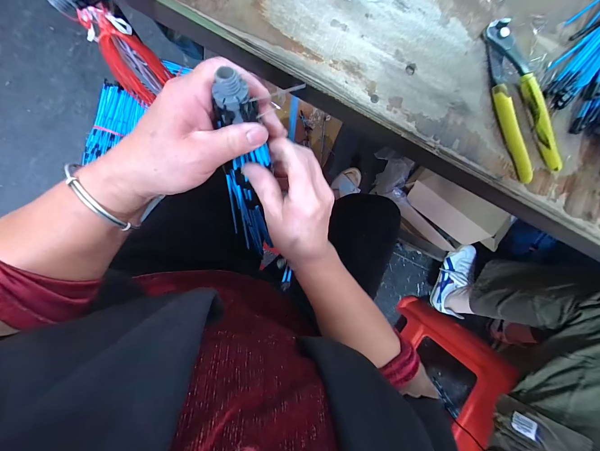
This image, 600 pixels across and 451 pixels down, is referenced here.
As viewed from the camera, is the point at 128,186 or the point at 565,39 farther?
the point at 565,39

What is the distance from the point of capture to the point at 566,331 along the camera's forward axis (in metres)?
0.53

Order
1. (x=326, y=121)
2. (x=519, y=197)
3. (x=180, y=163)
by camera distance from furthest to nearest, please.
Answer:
(x=326, y=121) → (x=519, y=197) → (x=180, y=163)

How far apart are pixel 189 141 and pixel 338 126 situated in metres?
0.98

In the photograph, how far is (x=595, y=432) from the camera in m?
0.46

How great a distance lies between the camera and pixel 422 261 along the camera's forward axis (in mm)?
1133

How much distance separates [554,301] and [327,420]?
65.4cm

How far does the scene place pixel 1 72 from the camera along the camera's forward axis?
3.041 ft

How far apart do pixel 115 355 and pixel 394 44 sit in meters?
0.34

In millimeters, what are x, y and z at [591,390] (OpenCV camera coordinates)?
(495, 280, 434)

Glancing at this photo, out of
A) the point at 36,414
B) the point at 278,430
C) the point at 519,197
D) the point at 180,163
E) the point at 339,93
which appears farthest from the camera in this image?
the point at 519,197

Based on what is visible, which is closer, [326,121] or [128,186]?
[128,186]

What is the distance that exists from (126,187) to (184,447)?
0.16 metres

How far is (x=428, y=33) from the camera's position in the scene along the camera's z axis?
0.27m

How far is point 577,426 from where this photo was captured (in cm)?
46.5

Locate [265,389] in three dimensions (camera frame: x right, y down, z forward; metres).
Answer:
(-0.021, 0.099, 0.155)

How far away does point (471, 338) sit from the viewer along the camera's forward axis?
823 millimetres

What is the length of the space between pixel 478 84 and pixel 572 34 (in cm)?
14.1

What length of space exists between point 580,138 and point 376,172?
2.463 ft

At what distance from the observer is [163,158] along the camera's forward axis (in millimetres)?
166

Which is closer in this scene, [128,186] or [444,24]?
[128,186]

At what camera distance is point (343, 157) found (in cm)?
107.5

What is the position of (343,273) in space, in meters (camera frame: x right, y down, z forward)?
(0.047, 0.052, 0.275)
